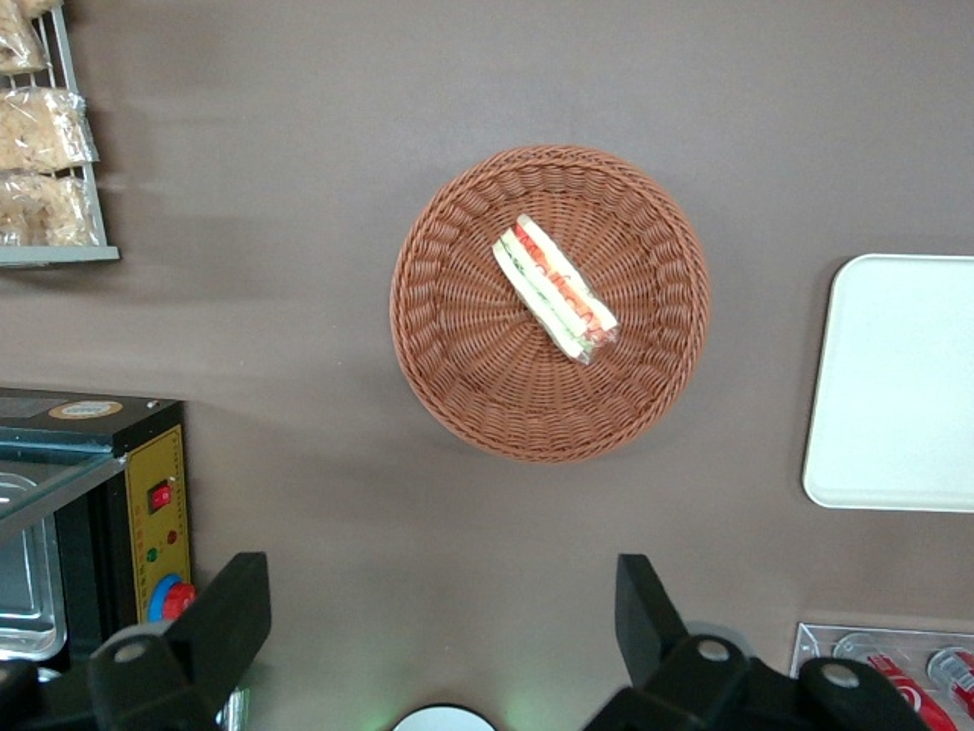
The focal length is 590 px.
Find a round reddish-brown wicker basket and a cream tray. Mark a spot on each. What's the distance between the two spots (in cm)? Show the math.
Round reddish-brown wicker basket: pixel (455, 334), depth ≈ 59.3 cm
Cream tray: pixel (898, 381), depth ≈ 59.9 cm
Gap across the image ≈ 45.4 cm
Depth gap = 59.9 - 59.3 = 0.6 cm
Total distance = sqrt(gap across the image^2 + depth gap^2) = sqrt(45.4^2 + 0.6^2) = 45.4 cm
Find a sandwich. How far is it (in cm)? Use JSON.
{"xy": [557, 285], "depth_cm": 50.2}
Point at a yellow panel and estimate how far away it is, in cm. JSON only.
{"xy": [154, 527], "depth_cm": 58.1}
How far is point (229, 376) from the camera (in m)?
0.62
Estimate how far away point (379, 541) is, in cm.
66.1
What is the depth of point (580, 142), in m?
0.56
